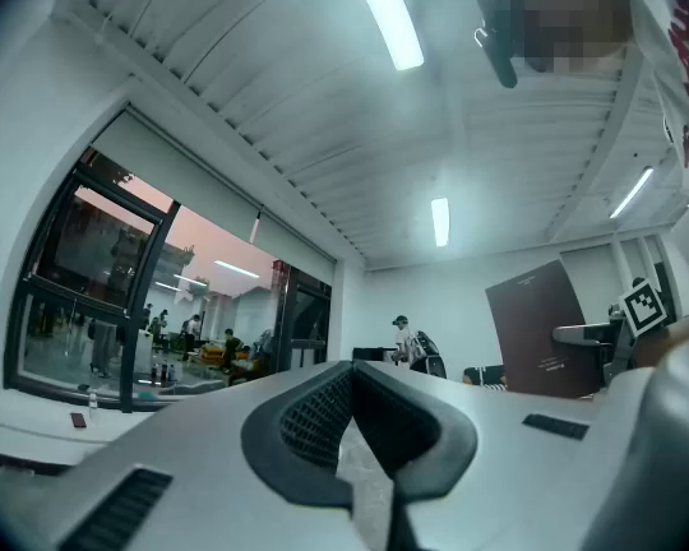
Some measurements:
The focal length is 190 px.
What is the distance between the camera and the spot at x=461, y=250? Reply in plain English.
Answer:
The scene depth at the spot at x=461, y=250 is 358 centimeters.
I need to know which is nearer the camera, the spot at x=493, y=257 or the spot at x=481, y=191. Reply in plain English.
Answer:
In this photo, of the spot at x=493, y=257 and the spot at x=481, y=191, the one closer to the camera is the spot at x=481, y=191.
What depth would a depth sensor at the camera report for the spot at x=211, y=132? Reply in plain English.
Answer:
The camera is separated from the spot at x=211, y=132 by 132 centimeters.
